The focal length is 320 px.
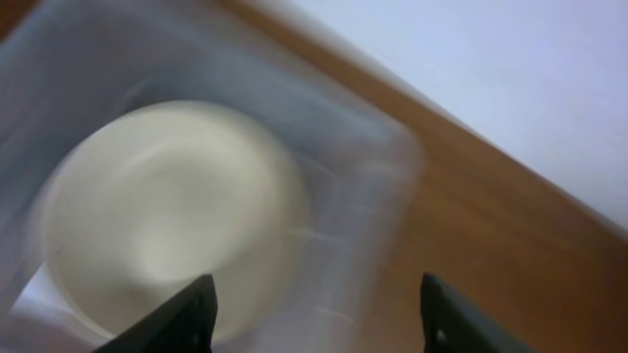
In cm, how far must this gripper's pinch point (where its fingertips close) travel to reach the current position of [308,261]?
26.2

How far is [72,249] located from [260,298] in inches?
6.79

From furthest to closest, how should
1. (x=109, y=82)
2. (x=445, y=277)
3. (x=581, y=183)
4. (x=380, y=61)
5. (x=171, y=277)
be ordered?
(x=581, y=183), (x=380, y=61), (x=445, y=277), (x=109, y=82), (x=171, y=277)

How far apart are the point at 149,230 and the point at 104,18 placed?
240 millimetres

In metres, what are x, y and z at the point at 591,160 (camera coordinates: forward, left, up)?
(0.422, -0.375, 0.020)

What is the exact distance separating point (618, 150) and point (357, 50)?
349 millimetres

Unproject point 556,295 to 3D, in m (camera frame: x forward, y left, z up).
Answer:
(0.441, -0.344, -0.168)

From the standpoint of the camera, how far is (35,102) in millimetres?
308

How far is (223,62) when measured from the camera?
0.374 meters

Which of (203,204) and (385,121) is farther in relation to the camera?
(385,121)

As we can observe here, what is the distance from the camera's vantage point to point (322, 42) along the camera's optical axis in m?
0.422

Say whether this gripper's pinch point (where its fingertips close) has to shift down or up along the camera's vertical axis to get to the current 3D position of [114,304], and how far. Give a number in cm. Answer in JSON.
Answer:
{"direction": "down", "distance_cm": 7.5}

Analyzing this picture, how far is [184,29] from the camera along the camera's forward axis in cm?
37.0

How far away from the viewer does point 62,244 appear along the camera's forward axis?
10.21 inches

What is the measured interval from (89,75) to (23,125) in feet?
0.252

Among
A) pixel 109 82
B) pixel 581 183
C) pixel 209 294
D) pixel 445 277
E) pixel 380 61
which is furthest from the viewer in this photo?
pixel 581 183

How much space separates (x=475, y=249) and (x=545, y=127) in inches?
7.15

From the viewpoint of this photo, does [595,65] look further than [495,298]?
No

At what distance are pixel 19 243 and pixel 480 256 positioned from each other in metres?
0.504

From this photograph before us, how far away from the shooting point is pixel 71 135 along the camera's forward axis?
0.311 metres

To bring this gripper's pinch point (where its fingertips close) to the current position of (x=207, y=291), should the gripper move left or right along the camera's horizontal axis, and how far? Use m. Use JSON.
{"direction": "left", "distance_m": 0.029}

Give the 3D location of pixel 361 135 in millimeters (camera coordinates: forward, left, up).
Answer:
(407, -64, 51)

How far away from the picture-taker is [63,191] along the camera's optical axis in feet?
0.845

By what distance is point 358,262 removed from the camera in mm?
368

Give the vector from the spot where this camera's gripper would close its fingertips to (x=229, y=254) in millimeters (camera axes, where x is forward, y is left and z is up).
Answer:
(228, 83, -45)

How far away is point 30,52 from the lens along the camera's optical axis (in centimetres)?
31.7

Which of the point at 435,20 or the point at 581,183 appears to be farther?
the point at 581,183
